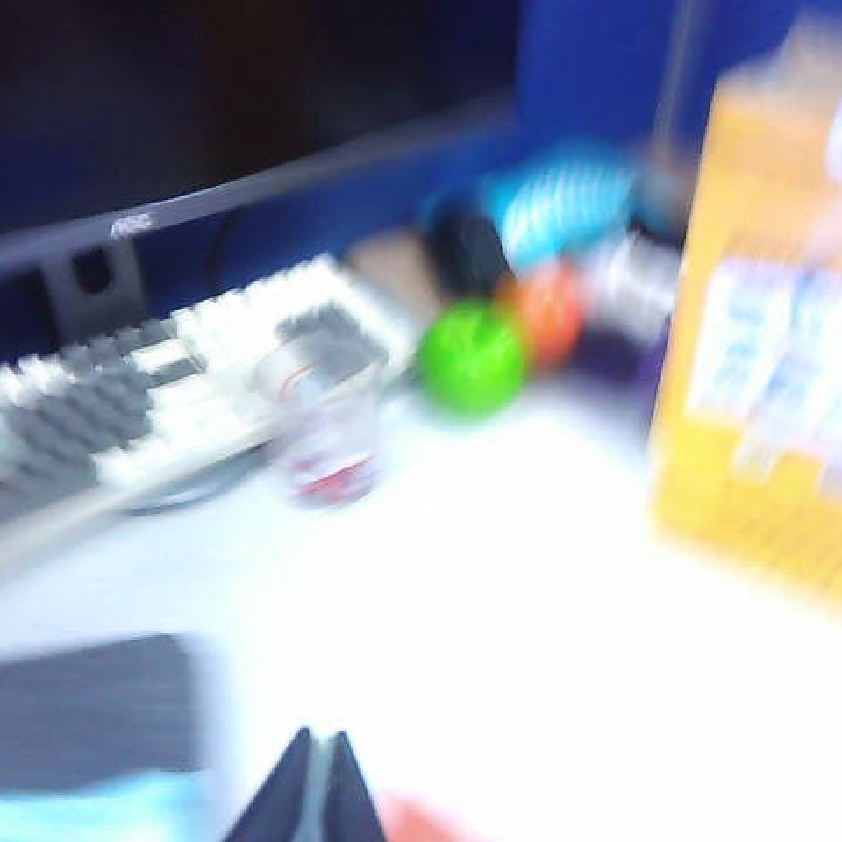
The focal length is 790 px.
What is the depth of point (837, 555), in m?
0.427
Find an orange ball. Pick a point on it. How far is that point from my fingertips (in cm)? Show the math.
Where the fingertips would meet: at (321, 742), depth ≈ 9.5 cm
Orange ball: at (542, 299), depth ≈ 59.5 cm
Ahead = object depth − fingertip depth = 59.5 − 9.5 = 50.0 cm
Right of the fingertips ≈ 11.7 cm
Down from the fingertips ≈ -13.1 cm
Total distance = √(ahead² + right² + down²) = √(50.0² + 11.7² + (-13.1)²) = 53.0 cm
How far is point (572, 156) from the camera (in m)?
0.830
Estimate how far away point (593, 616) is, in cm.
44.9
